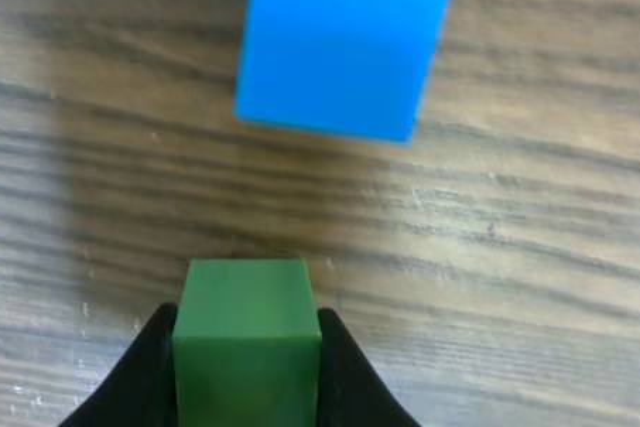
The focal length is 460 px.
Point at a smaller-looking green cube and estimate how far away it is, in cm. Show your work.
Position in the image: (246, 334)
Edge pixels: (173, 343), (320, 343)
Span in pixels = 320 - 173 = 147 px
Real span ≈ 2.5 cm
Distance = focal length × real span / span in pixels = 460 × 2.5 / 147 = 7.8 cm
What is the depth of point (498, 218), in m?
0.10
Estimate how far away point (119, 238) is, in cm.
10.4
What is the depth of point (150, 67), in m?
0.09
